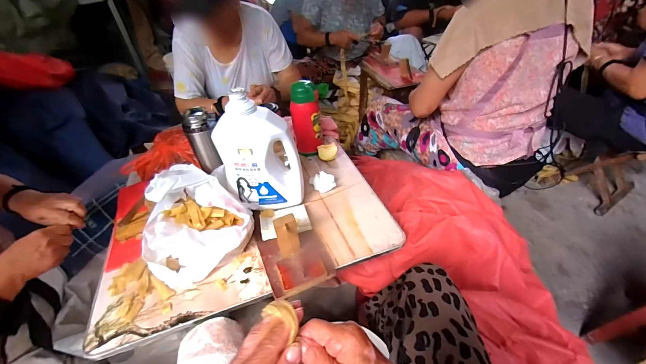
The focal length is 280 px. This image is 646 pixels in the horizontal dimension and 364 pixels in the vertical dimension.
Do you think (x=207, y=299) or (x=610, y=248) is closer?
(x=207, y=299)

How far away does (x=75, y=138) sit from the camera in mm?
1319

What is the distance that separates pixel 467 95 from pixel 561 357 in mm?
634

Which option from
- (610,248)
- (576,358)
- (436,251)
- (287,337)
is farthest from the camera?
(610,248)

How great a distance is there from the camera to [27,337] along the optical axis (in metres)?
0.574

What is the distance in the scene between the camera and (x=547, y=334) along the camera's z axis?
559 millimetres

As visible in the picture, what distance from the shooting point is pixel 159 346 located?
70.9 cm

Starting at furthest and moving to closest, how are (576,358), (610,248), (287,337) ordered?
(610,248)
(576,358)
(287,337)

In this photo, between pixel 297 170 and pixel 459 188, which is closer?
pixel 297 170

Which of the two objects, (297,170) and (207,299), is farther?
(297,170)

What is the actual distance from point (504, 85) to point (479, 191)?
29.2 cm

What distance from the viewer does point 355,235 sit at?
0.596 m

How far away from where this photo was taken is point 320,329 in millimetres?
269

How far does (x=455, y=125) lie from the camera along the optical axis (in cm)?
88.2

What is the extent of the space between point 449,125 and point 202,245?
794 mm

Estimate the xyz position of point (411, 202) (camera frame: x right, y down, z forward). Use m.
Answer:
(0.262, 0.062, 0.845)

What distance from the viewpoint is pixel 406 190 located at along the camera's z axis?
92.4 centimetres

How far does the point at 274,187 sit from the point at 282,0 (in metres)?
2.410

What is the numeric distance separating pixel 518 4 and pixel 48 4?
2.340m

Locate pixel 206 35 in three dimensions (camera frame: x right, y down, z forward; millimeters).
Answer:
(-403, -504, 978)

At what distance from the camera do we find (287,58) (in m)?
1.144

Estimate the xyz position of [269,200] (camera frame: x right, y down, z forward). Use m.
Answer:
(-0.117, 0.041, 0.624)

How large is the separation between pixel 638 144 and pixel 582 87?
333 millimetres
